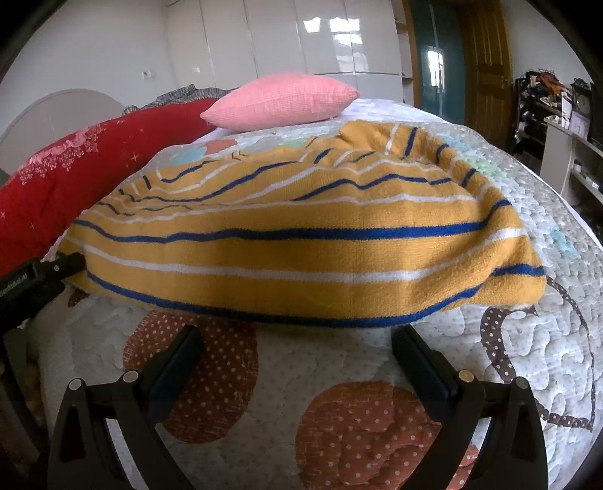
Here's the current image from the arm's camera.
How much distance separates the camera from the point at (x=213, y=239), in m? About 0.117 meters.
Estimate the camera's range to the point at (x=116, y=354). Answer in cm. About 9.8 centimeters.
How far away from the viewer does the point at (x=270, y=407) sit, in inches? About 3.0 inches.
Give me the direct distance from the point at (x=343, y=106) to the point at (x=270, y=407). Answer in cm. About 60.2 centimeters.
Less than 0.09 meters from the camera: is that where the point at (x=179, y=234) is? No.
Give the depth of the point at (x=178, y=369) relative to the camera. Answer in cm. About 7.6 centimeters.
